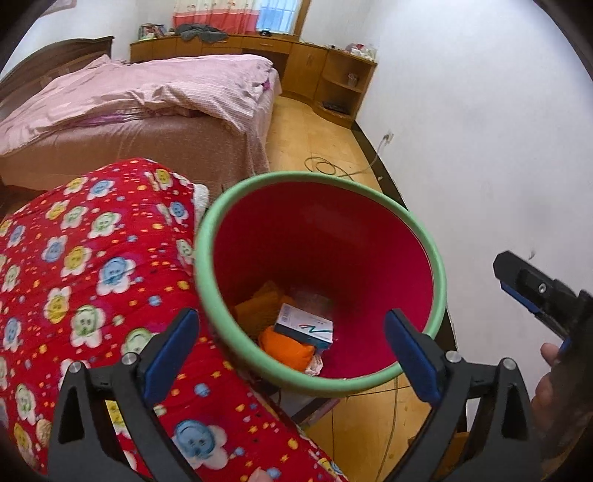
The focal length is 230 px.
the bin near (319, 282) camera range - 398 millimeters
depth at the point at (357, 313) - 355 millimeters
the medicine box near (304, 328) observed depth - 322 millimeters
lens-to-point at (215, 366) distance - 130 millimeters
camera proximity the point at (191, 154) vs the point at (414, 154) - the point at (191, 154)
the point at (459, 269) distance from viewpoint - 783 millimeters
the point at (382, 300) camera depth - 298 millimeters
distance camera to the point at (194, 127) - 598 millimeters
